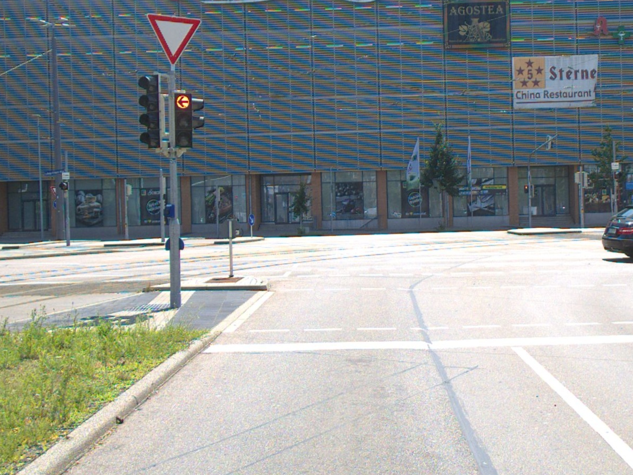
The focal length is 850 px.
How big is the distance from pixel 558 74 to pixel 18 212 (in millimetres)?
46430

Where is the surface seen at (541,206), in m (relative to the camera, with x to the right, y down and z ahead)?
(18.84, -2.47, 70.14)

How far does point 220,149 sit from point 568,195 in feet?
95.5

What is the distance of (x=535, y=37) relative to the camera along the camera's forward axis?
67.2 meters

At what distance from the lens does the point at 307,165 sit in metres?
69.3

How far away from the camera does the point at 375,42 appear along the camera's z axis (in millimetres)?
68419

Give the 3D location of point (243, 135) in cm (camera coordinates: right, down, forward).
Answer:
(-591, -789, 6977)

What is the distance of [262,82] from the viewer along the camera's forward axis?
69.5m

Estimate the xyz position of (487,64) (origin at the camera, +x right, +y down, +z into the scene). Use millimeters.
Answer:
(13789, -13369, 67648)

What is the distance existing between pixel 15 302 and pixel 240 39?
186 ft

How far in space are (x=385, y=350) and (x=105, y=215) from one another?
6462cm

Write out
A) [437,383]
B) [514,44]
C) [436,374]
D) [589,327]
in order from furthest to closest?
[514,44] > [589,327] > [436,374] > [437,383]

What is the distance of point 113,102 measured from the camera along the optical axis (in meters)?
71.0

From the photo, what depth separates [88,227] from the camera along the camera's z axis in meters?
72.0

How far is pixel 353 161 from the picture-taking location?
69007 millimetres

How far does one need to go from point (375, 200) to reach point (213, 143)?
45.6 feet

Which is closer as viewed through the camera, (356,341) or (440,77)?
(356,341)

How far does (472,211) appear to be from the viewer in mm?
66524

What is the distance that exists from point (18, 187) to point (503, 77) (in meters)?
41.7

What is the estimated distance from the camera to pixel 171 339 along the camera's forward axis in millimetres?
9463

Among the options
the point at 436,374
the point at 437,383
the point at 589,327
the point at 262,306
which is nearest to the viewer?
the point at 437,383

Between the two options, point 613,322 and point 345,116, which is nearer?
point 613,322

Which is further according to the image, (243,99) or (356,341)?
(243,99)
